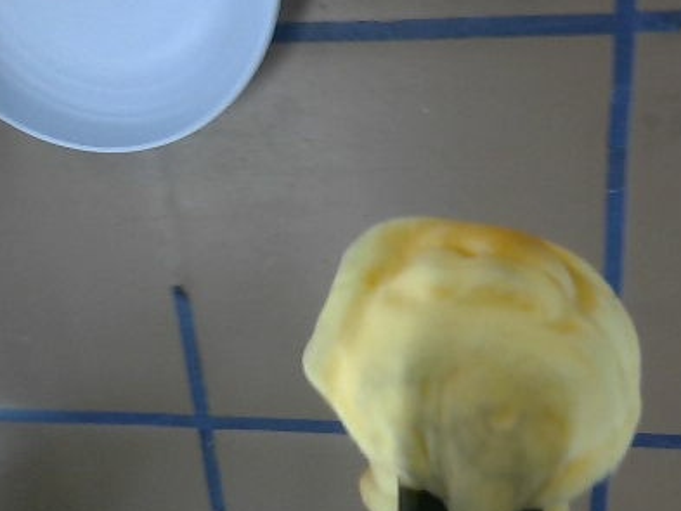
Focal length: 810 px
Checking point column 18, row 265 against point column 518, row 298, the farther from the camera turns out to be point column 18, row 265.
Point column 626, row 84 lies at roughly 15.1 inches from the camera.
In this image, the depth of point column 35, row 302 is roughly 19.9 inches.
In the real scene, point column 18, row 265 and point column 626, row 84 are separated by 14.2 inches, point to point.
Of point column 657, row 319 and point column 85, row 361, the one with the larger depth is point column 85, row 361.
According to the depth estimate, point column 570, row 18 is 14.8 inches from the camera.
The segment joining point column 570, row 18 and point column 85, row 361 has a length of 13.8 inches.
